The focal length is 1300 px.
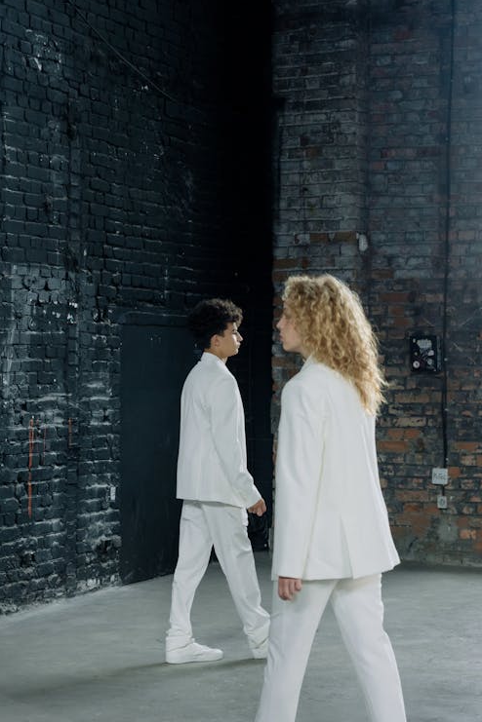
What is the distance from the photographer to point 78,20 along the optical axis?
7.21 m

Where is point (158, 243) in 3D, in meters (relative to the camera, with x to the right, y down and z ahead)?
(-0.51, -0.73, 8.02)

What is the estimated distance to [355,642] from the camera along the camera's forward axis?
382 cm

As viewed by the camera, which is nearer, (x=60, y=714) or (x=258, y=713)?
(x=258, y=713)

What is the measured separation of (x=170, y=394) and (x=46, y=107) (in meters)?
2.05

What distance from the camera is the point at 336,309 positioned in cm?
394

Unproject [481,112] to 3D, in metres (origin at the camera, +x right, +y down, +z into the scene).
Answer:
(1.58, -1.63, 8.50)

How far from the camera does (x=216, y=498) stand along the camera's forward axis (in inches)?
219

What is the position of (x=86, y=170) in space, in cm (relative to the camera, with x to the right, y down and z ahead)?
(-87, -107, 726)

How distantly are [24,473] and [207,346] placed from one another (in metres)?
1.55

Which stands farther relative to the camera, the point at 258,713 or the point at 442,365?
the point at 442,365

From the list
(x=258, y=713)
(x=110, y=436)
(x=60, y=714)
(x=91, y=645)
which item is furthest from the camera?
(x=110, y=436)

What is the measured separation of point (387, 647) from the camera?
3828 mm

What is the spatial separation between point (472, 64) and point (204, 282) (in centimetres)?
228

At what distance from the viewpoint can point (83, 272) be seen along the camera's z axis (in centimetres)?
725

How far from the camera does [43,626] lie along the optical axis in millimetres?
6433

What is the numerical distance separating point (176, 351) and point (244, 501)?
2.72 meters

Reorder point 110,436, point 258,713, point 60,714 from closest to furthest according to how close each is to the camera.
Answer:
point 258,713
point 60,714
point 110,436

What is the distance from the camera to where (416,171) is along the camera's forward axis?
28.4 feet

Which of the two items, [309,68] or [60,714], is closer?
[60,714]

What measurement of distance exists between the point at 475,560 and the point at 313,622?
4828 mm

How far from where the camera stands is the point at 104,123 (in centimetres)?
743

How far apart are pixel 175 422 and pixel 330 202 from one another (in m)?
1.85
